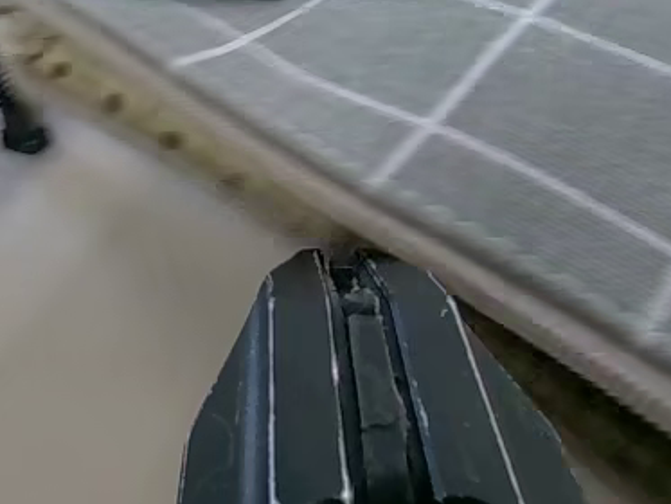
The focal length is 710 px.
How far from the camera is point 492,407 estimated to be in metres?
0.065

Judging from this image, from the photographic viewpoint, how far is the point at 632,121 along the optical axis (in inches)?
4.11

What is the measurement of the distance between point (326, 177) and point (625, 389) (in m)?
0.044

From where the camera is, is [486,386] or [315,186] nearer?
[486,386]

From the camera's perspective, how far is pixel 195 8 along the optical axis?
0.132m

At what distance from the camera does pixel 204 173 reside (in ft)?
0.391

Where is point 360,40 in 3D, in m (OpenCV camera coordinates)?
(0.004, -0.035, 0.117)

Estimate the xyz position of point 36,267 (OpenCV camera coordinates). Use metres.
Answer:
(-0.078, 0.004, 0.179)

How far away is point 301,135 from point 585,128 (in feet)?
0.134

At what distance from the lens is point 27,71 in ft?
0.412

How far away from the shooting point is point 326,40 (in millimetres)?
118

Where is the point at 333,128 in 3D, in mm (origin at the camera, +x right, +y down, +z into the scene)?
(0, -18, 100)

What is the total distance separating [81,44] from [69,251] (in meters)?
0.074

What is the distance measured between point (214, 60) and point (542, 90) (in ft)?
0.171

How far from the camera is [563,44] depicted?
11.6cm

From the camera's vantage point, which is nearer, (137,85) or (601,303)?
(601,303)

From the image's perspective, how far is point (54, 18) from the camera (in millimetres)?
120

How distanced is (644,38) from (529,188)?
4.2 cm

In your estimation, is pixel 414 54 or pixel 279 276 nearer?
pixel 279 276

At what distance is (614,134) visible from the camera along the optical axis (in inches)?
4.07

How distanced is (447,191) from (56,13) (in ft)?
0.253
